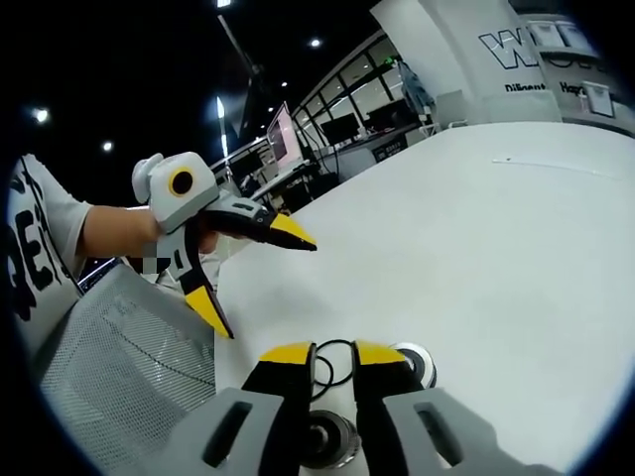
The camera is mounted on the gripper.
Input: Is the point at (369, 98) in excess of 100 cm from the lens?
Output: Yep
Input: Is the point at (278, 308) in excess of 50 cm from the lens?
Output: Nope
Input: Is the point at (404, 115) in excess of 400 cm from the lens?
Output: Nope
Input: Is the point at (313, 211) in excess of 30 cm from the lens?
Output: Yep
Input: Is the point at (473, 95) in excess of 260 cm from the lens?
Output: Nope
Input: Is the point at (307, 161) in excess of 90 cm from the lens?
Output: Nope
